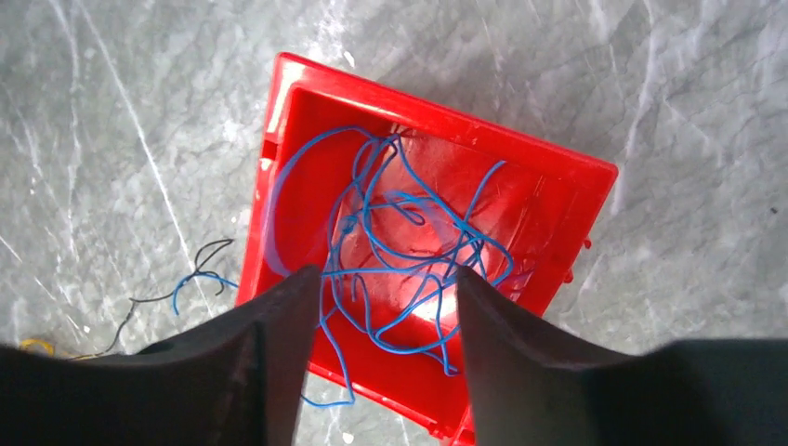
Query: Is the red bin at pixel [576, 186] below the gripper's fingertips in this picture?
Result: no
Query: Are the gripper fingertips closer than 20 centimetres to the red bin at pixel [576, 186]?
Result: yes
